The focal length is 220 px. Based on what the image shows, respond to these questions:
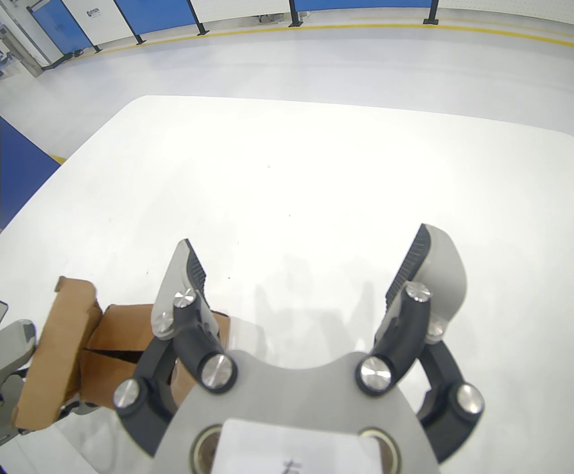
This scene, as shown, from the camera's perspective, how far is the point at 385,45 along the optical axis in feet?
6.269

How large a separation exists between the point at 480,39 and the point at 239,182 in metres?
2.693

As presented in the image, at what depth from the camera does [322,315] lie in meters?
0.223

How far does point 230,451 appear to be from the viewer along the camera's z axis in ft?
0.142

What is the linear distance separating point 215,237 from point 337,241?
0.164 meters

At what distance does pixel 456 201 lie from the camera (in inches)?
10.63

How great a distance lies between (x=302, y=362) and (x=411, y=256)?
167mm

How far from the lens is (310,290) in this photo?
0.780 feet

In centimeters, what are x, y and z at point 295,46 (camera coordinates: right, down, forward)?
(-1.4, -185.1, 217.7)

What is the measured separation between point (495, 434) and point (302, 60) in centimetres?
251.1

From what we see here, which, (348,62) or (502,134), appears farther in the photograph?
(348,62)

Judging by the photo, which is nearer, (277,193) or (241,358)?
(241,358)

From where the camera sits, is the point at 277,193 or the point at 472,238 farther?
the point at 277,193

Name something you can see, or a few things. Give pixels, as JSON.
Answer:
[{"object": "carton", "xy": [116, 326]}]

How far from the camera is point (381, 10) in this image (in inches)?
88.08

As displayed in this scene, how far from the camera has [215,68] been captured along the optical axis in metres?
2.215

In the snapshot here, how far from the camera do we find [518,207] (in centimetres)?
25.3

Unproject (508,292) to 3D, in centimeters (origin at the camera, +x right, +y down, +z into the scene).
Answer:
(21.2, 6.9, 20.8)
